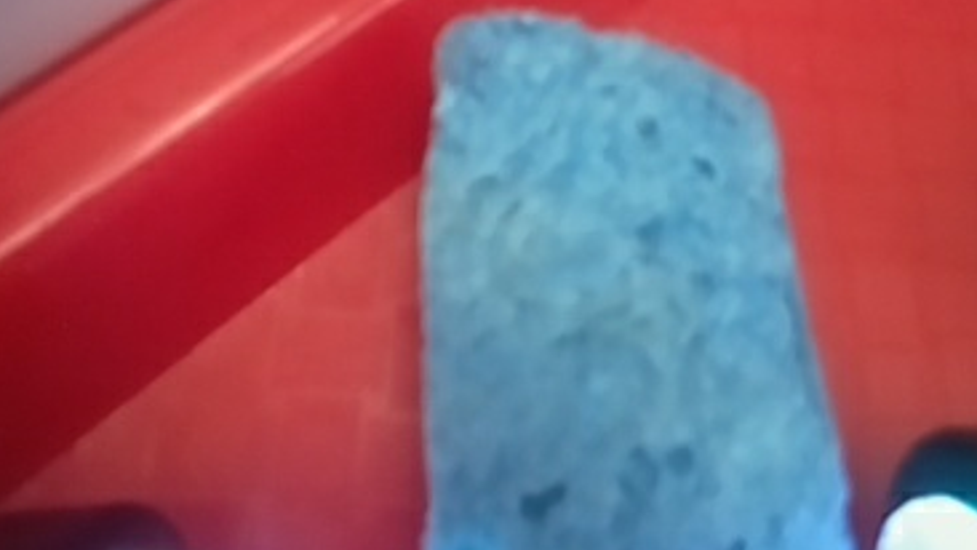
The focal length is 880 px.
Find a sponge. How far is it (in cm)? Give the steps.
Location: (620, 431)
Opposite edges: (425, 428), (834, 420)
Apparent size = √((834 - 425)² + (428 - 420)²) = 409 px
Real size ≈ 2.6 cm
Depth = focal length · real size / apparent size = 880 · 2.6 / 409 = 5.6 cm
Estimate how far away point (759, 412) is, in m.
0.054
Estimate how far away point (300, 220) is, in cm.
7.5
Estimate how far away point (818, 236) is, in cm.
8.2
